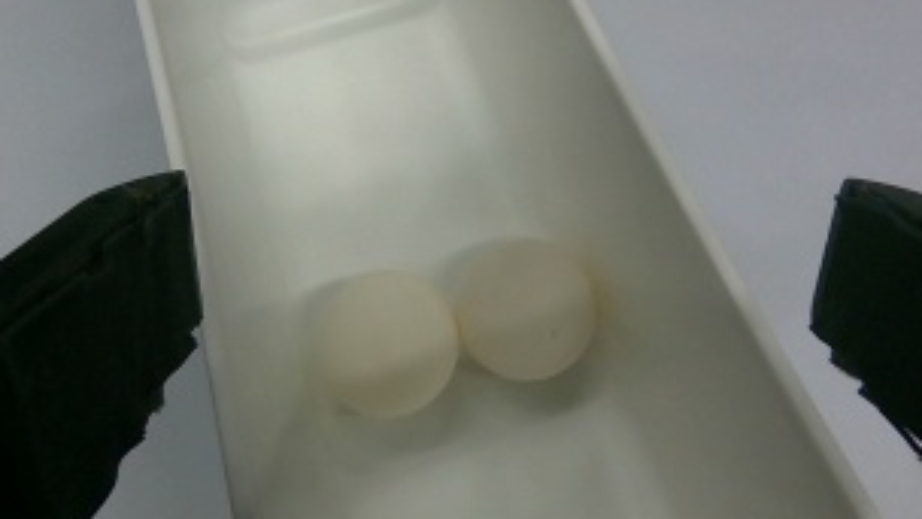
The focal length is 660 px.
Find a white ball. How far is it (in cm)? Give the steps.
Pixel: (389, 338)
Endpoints: (388, 271), (388, 417)
Apparent size = 417 - 271 = 146 px
Real size ≈ 4.0 cm
Distance from the camera = focal length · real size / apparent size = 660 · 4.0 / 146 = 18.1 cm
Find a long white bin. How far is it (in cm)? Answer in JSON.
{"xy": [404, 125], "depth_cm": 24.1}
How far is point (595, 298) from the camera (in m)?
0.189
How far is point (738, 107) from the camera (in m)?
0.245
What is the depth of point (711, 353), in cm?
13.3
